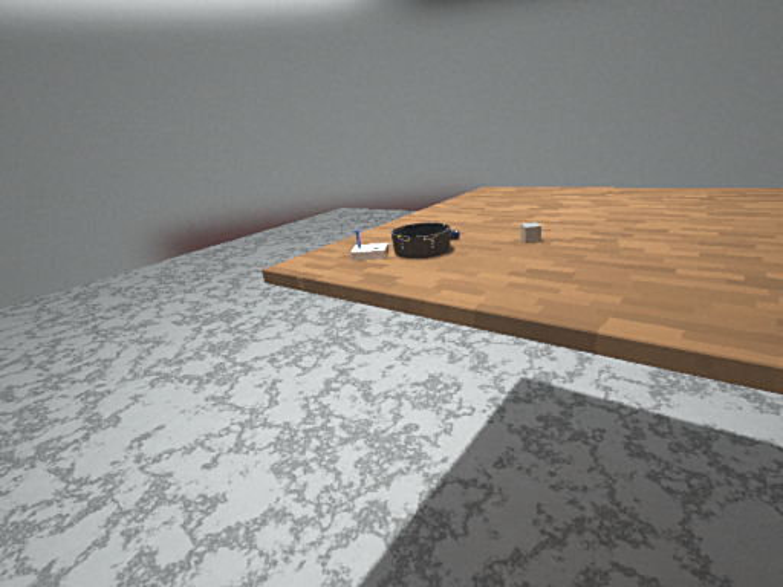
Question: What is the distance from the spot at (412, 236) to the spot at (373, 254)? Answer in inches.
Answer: around 5 inches

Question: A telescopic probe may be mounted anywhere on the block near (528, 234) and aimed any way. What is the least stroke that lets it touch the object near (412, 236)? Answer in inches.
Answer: around 6 inches

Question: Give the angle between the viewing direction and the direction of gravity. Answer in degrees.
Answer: around 69 deg

